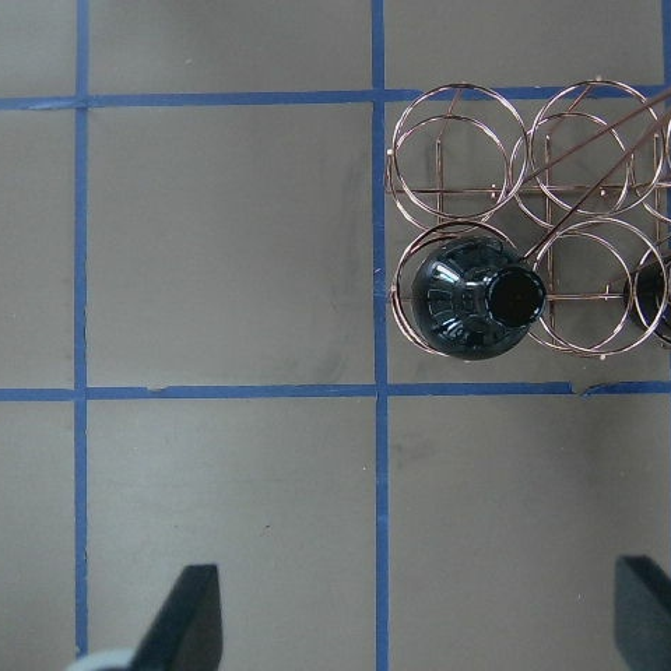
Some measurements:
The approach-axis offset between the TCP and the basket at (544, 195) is 37.5 cm.
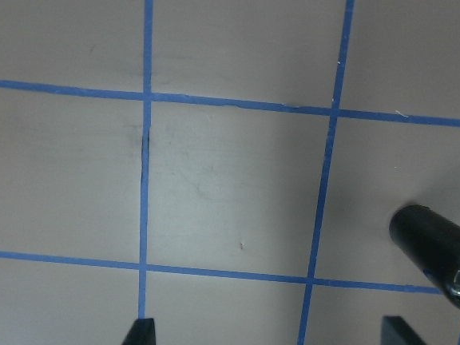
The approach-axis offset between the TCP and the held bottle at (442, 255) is 21.7 cm.
